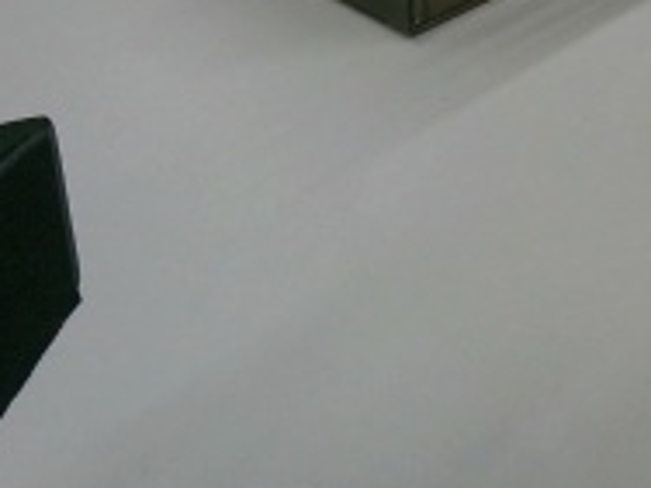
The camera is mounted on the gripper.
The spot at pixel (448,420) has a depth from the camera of 6.6 inches.
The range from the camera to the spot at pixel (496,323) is 7.3 inches.
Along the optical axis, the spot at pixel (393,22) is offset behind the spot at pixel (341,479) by 5.0 inches.
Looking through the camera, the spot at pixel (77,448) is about 7.0 inches away.
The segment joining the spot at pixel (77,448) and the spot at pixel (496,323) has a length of 4.0 inches.
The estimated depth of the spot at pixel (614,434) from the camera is 6.3 inches.
